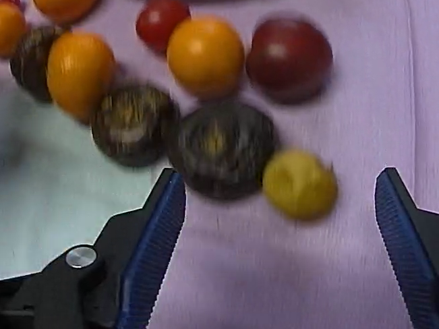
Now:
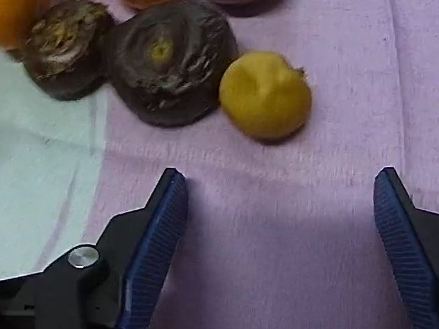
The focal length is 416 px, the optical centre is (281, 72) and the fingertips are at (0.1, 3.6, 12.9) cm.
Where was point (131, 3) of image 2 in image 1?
[188, 87]
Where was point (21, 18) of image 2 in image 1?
[91, 95]
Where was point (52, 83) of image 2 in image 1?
[119, 156]
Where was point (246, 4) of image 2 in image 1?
[288, 97]
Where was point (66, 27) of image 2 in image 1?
[133, 112]
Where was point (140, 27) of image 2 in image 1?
[198, 123]
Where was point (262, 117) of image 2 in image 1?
[296, 206]
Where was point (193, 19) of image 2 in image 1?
[243, 119]
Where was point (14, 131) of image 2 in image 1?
[83, 193]
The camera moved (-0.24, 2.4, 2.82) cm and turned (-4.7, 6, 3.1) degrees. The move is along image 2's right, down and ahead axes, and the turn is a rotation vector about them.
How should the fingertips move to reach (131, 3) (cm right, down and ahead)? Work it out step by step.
Match in image 1: (188, 87)
Lens distortion: too large to triangulate
Depth ≈ 15.9 cm
Right of the camera ≈ -6.1 cm
Down from the camera ≈ -2.8 cm
From the fingertips = (right, down, depth) - fingertips = (-6.1, -2.8, 15.9) - (0.1, 3.6, 12.9) = (-6.2, -6.4, 3.0) cm
If I closed now, would that point be between the fingertips? no
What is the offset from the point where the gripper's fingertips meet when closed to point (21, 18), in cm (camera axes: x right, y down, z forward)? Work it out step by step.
Match in image 1: (91, 95)
Lens distortion: too large to triangulate
Depth ≈ 14.4 cm
Right of the camera ≈ -10.5 cm
Down from the camera ≈ -2.2 cm
From the fingertips = (right, down, depth) - fingertips = (-10.5, -2.2, 14.4) - (0.1, 3.6, 12.9) = (-10.6, -5.8, 1.5) cm
If I closed now, would that point be between the fingertips? no
